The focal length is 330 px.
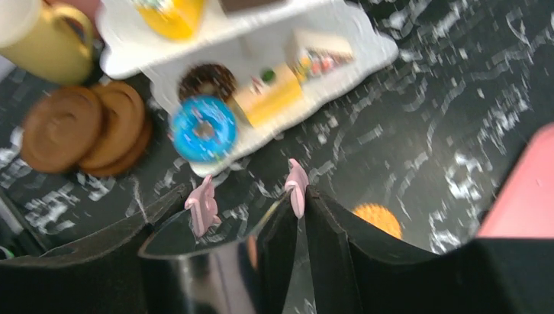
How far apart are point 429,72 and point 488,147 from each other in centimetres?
9.5

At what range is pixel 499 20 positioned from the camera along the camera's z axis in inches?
14.04

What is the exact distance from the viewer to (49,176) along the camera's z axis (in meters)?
0.39

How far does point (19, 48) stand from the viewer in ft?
1.14

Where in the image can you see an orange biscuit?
[377,218]

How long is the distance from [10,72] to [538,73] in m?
0.67

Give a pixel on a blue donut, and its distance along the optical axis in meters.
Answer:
(203, 127), 0.325 meters

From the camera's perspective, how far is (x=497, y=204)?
0.29 m

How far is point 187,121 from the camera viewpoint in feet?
1.04

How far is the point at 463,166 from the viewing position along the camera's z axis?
31.4 centimetres

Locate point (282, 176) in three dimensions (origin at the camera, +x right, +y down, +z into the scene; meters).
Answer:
(0.006, 0.020, 0.342)

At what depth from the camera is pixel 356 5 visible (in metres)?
0.40

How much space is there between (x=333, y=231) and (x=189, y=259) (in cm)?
3.8

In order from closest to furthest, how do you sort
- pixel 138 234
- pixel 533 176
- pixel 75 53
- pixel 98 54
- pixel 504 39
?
pixel 138 234, pixel 533 176, pixel 504 39, pixel 75 53, pixel 98 54

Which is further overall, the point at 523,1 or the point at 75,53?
the point at 75,53

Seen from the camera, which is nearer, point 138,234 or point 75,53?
point 138,234

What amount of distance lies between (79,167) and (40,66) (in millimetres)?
132

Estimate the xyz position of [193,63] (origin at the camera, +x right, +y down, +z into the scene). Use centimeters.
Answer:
(-10.3, -11.6, 40.3)

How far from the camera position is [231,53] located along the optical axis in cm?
40.1
